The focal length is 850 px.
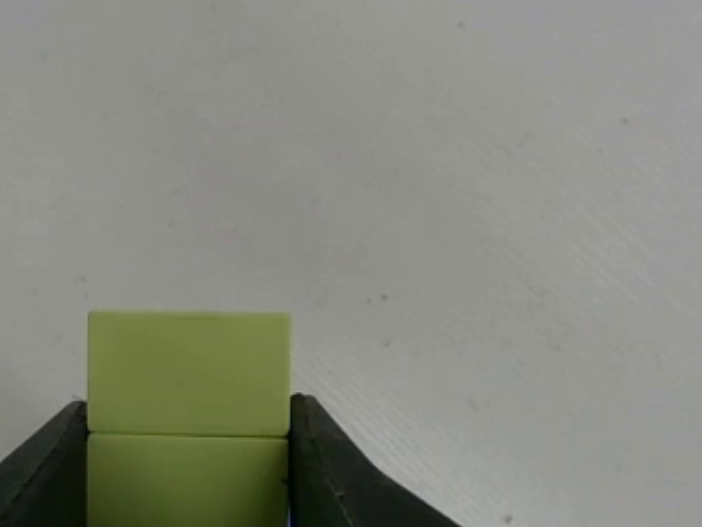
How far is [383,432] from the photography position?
34.2 centimetres

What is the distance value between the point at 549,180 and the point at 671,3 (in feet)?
0.387

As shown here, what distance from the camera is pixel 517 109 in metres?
0.401

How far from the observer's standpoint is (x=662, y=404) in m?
0.371

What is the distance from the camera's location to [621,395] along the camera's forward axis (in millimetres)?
368

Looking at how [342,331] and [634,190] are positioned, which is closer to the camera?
[342,331]

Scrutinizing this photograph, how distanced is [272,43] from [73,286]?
0.143 meters

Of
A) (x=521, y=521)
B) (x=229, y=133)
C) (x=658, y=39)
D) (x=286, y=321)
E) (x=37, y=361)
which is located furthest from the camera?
(x=658, y=39)

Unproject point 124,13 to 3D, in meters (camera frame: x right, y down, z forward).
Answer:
(-0.102, -0.113, 0.376)

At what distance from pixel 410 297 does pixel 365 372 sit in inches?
1.50

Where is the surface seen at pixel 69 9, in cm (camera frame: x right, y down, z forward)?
(-12.7, -11.5, 37.2)

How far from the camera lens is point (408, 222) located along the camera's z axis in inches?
14.67

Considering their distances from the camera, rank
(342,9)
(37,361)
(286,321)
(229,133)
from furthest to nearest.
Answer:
(342,9) → (229,133) → (37,361) → (286,321)

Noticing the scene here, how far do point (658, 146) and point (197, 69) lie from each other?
21.2 cm

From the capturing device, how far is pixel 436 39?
404 millimetres

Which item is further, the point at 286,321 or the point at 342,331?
the point at 342,331

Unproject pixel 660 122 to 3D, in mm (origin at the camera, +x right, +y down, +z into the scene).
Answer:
(140, -64, 414)

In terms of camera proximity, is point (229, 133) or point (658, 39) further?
point (658, 39)

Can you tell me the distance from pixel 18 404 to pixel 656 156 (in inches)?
11.83

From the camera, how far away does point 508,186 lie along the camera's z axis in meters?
0.388

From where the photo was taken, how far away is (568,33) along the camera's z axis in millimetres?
420

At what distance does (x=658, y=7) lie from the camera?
1.424ft

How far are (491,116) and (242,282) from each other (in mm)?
139
